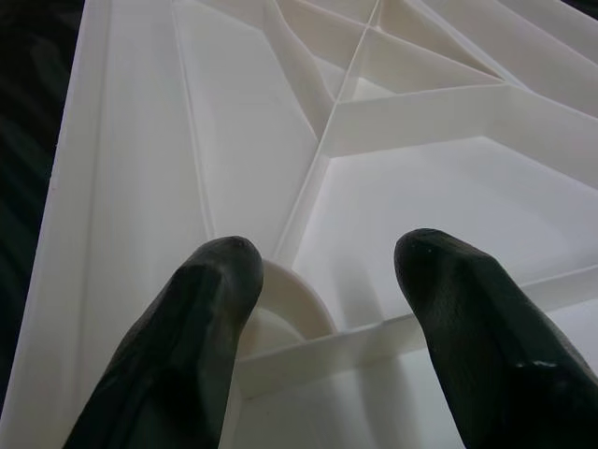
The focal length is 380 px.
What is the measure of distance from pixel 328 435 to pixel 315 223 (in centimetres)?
8.2

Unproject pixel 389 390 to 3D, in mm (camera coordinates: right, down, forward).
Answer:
(27, 52, 118)

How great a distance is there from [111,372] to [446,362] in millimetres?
63

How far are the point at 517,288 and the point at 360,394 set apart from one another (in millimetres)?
69

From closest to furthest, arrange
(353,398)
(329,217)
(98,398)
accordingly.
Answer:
1. (98,398)
2. (353,398)
3. (329,217)

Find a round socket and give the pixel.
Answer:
(285,313)

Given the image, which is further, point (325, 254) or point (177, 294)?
point (325, 254)

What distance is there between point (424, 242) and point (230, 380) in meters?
0.053

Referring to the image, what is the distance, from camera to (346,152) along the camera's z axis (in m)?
0.186

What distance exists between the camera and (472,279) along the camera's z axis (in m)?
0.070

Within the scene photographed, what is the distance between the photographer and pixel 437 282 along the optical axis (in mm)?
80

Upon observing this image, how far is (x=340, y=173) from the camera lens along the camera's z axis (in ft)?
0.593

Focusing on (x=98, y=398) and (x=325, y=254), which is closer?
(x=98, y=398)

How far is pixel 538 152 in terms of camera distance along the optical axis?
19.5 cm

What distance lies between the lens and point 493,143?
0.675ft

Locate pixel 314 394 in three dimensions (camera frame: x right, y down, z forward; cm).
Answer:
(0.4, 5.4, 12.0)

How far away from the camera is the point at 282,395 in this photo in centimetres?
11.8

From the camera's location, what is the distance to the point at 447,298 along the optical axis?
0.076 m
